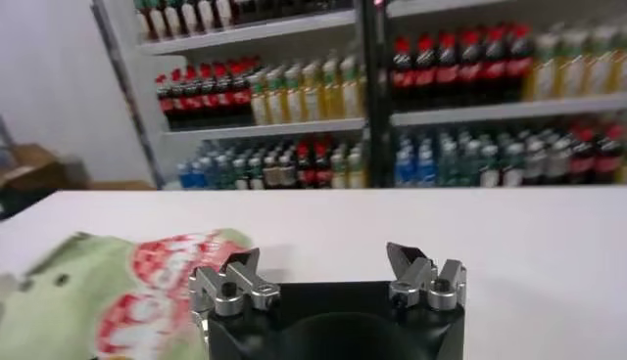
**Has the spot at pixel (x=543, y=70) got more than 2 meters of space between it and the camera? Yes or no?**
no

**Estimate the distance between the camera and the spot at pixel (x=372, y=121). Give it in m. Leave out the unit.**
1.10

**Find the real distance, not the image one, between the spot at pixel (x=558, y=119) and the spot at pixel (x=440, y=200). Give it in m. Leave out the unit.**
1.09

